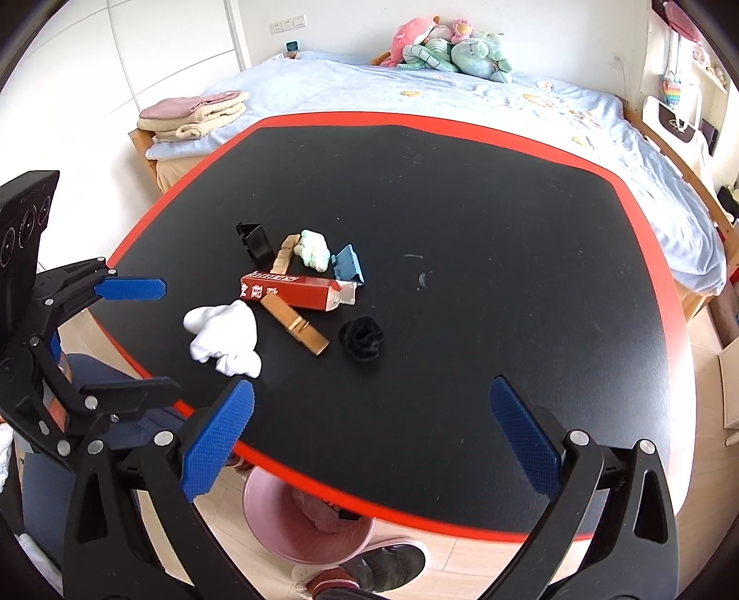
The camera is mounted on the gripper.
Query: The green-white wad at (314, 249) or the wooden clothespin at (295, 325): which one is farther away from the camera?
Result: the green-white wad
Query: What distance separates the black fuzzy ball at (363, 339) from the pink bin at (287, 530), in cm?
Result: 45.6 cm
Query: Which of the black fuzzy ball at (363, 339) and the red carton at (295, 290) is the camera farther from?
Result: the red carton
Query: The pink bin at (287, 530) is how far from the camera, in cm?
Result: 36.6 cm
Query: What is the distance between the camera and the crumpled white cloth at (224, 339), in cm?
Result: 15.5 cm
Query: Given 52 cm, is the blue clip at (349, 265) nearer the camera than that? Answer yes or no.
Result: yes
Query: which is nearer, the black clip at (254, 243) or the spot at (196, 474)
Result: the spot at (196, 474)
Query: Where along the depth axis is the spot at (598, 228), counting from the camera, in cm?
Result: 23.8 cm
